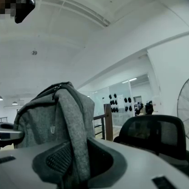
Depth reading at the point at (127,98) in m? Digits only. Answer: 3.31
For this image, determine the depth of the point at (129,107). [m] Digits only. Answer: 3.21
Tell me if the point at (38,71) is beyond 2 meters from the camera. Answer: Yep.
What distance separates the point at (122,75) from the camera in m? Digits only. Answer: 3.47
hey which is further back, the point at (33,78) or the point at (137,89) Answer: point at (137,89)
